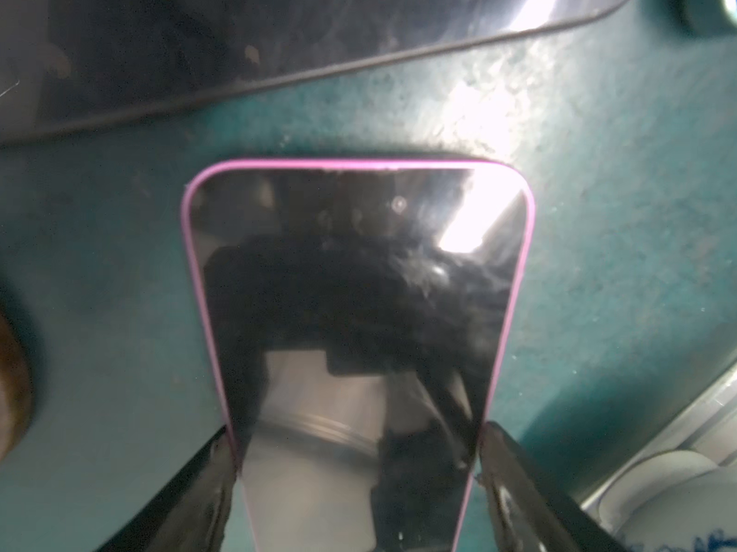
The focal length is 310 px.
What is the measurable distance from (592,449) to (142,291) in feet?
0.526

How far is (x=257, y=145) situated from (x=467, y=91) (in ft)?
0.150

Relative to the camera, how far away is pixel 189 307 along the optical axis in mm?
77

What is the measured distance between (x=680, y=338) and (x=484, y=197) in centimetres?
9.4

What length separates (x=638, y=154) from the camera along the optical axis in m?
0.077

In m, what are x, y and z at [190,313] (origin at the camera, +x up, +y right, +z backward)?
(-0.009, -0.045, -0.078)

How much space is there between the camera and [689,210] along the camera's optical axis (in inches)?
3.37

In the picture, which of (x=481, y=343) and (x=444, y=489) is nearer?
(x=481, y=343)

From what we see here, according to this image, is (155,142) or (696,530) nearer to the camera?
(155,142)

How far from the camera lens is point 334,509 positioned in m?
0.101

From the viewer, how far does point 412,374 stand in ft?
0.264

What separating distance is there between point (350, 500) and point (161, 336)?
0.073 meters

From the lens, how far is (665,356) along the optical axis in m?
0.108

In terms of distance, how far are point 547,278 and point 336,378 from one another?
6.3 cm

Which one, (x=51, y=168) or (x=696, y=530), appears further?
(x=696, y=530)

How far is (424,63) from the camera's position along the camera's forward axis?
63mm

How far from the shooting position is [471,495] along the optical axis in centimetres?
12.7

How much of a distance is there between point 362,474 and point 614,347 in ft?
0.287

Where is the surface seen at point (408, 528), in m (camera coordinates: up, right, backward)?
(-0.079, 0.013, -0.108)

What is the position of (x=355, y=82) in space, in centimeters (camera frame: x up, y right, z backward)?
(3.7, -0.3, -6.3)

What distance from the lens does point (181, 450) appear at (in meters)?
0.096
